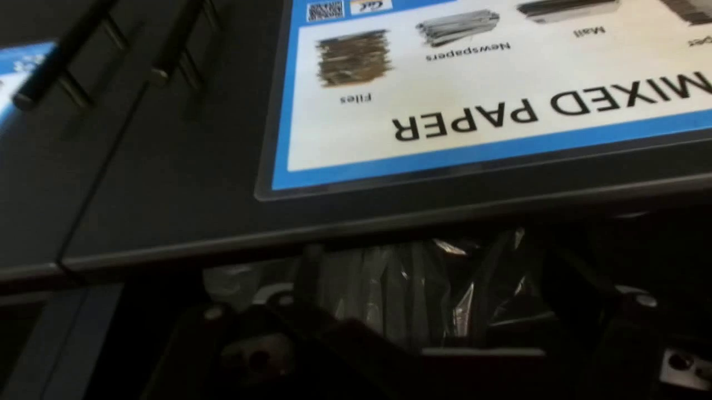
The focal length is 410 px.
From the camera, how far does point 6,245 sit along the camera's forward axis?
19.4 centimetres

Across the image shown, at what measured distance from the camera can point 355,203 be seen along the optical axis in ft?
0.585

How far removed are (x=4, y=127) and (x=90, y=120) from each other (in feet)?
0.202

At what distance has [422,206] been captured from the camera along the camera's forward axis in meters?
0.172

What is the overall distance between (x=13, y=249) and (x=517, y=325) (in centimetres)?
49.5

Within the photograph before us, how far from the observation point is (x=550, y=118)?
0.630 feet

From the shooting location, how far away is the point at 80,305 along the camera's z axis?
189 mm

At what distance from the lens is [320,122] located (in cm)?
21.6

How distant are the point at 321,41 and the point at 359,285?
348 mm

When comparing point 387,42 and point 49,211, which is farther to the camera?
point 387,42

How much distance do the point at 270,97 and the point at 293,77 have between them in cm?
2.2

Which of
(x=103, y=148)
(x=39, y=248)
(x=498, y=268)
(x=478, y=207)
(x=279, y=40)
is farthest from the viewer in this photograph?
(x=498, y=268)

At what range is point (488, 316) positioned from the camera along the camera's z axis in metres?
0.512

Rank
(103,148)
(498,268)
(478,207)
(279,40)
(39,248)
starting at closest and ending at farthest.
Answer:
(478,207), (39,248), (103,148), (279,40), (498,268)

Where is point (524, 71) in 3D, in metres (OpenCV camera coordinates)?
(0.089, -0.070, 0.217)

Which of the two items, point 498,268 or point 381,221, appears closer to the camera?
point 381,221

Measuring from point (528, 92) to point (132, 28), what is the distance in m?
0.311

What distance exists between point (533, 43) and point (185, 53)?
0.205m

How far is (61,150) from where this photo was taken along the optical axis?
0.772ft

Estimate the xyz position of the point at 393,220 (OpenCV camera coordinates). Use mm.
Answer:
(15, 8, 172)

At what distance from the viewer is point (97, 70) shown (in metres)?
0.293

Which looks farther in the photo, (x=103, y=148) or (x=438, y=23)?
(x=438, y=23)

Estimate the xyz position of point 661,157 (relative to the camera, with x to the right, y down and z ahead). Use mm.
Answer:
(125, -19, 169)
